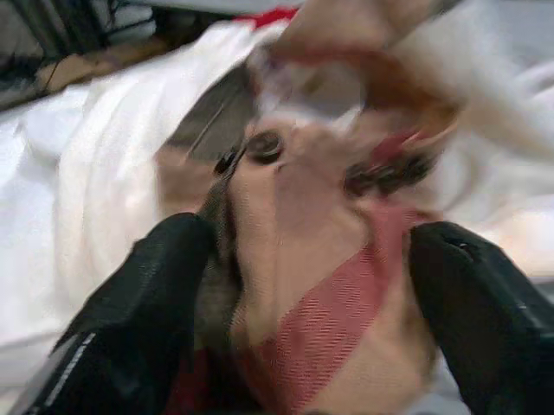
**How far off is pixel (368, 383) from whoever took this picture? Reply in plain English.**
Pixel (368, 383) is at a depth of 0.080 m.

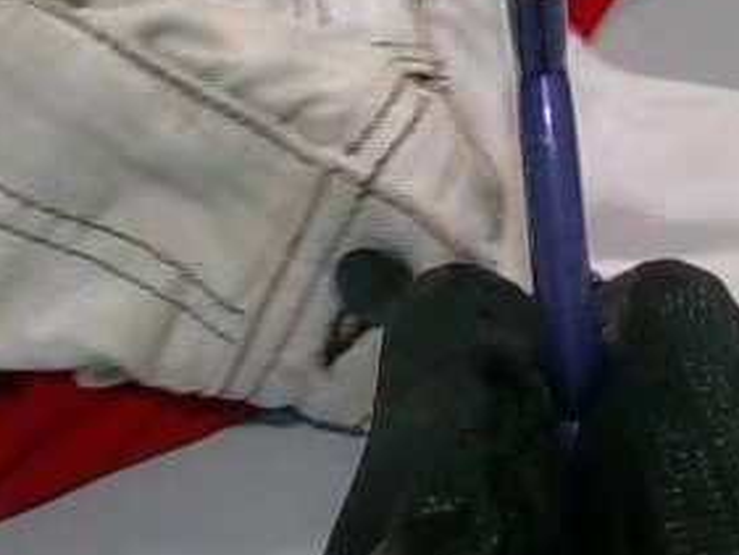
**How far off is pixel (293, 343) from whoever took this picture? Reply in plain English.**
Pixel (293, 343) is at a depth of 0.188 m.

